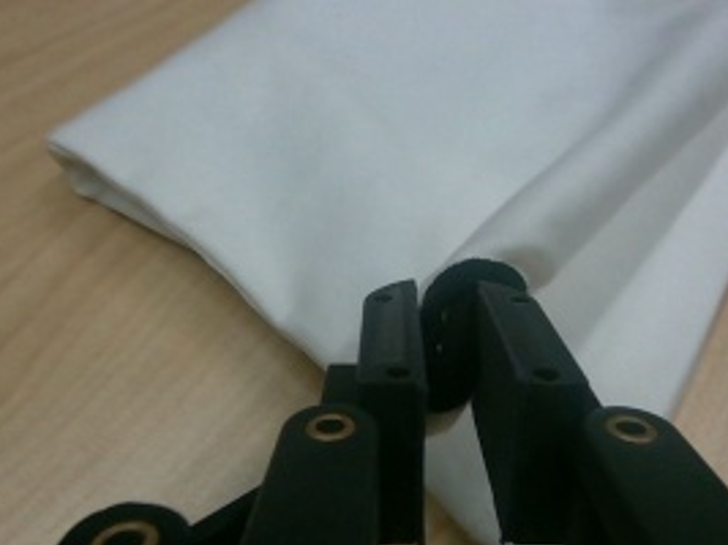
Input: Is the point at (34, 282) nearer to the point the photo was taken from than the point at (314, 303)?
Output: nope
Input: Estimate the distance from the camera to the point at (17, 426).
Output: ~14.0 cm
Input: please estimate depth for the point at (306, 456)
Output: ~6.4 cm
